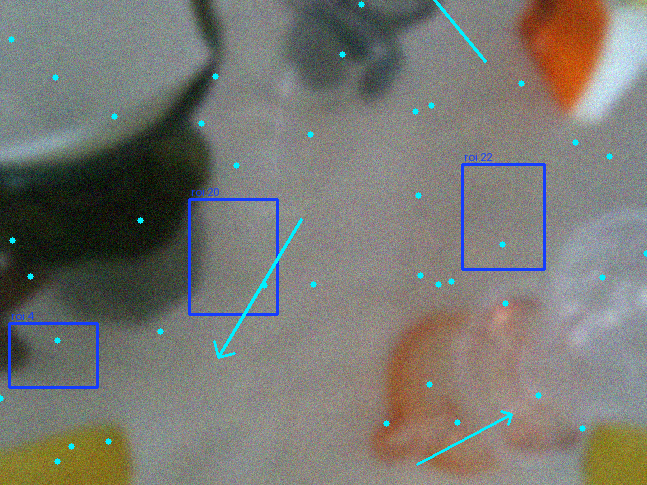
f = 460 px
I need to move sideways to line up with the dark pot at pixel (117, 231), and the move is 9.5cm left.
